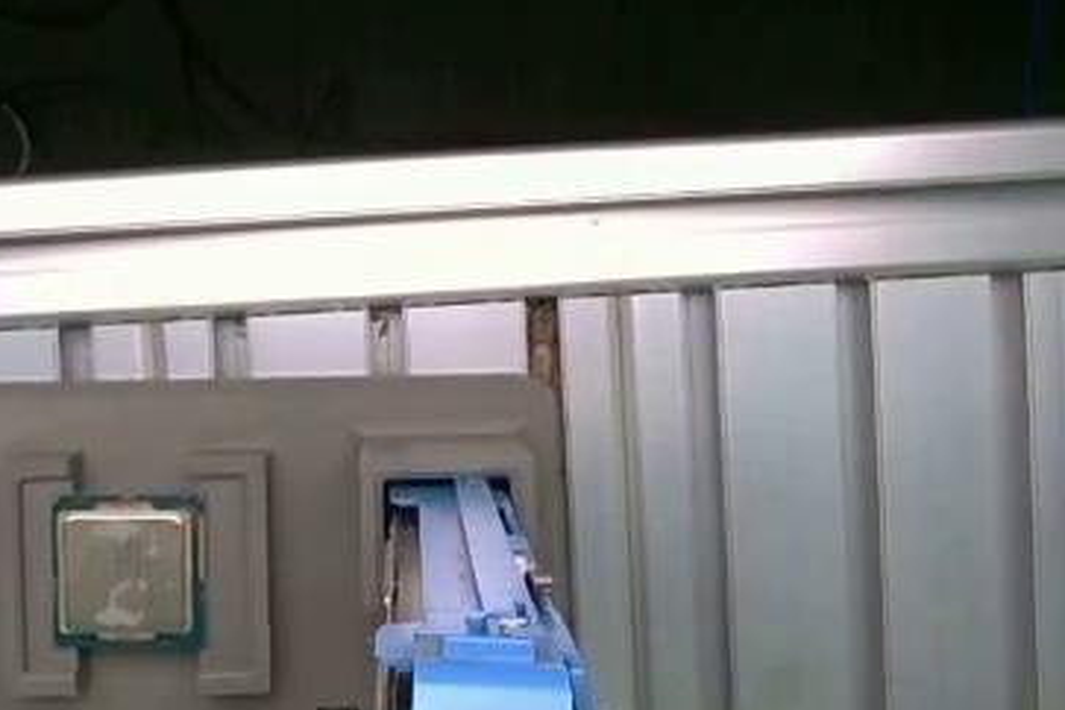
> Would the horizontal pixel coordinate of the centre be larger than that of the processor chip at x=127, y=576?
Yes
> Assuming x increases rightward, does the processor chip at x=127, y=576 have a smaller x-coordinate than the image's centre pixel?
Yes
